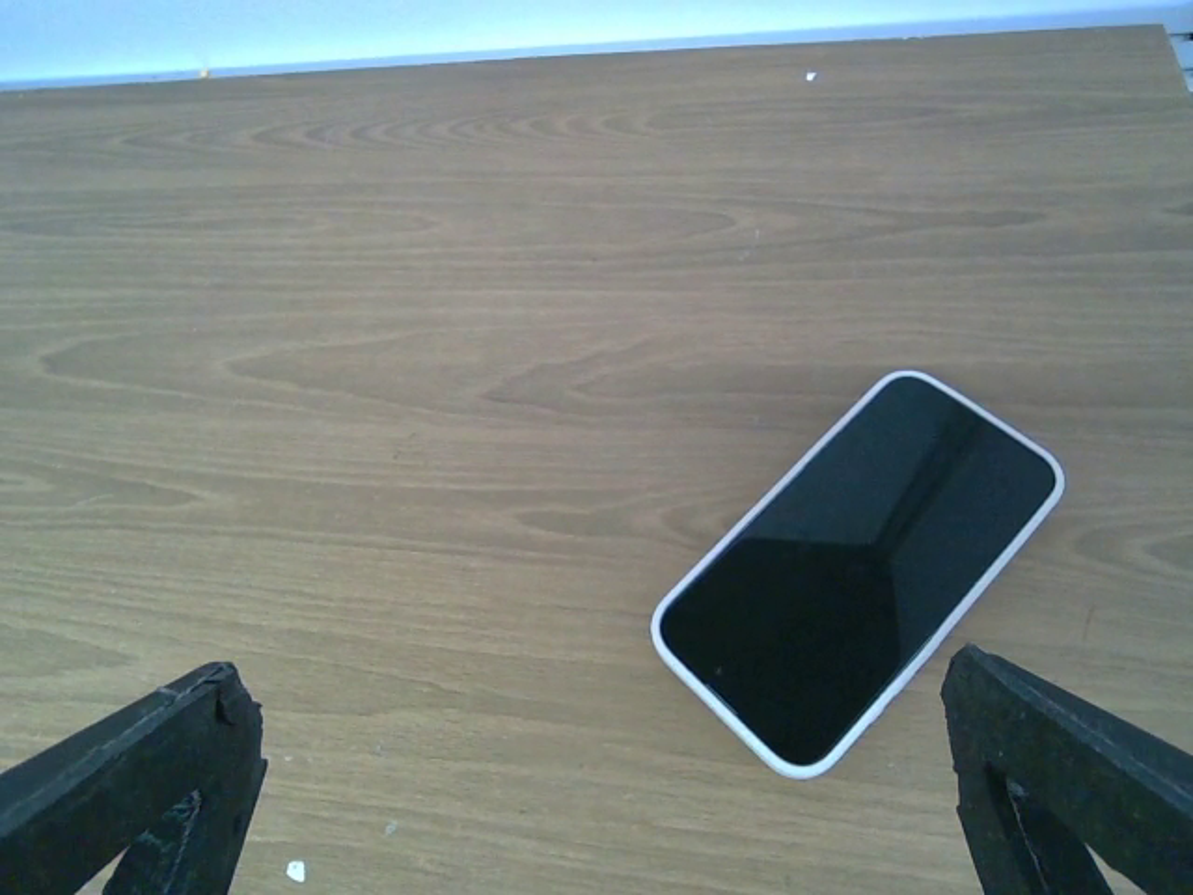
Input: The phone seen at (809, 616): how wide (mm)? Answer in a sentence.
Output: Side to side, the width of the phone seen at (809, 616) is about 76 millimeters.
